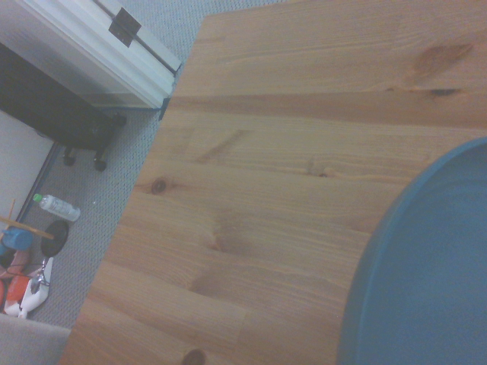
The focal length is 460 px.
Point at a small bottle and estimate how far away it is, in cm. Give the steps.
Location: (57, 207)
Edge pixels: (34, 196), (78, 216)
Span in the image = √((78 - 34)² + (216 - 196)²) = 48 px
Real span ≈ 20.2 cm
Depth = focal length × real span / span in the image = 460 × 20.2 / 48 = 193.6 cm
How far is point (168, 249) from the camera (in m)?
0.520
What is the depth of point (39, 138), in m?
2.407
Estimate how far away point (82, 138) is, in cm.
204.5
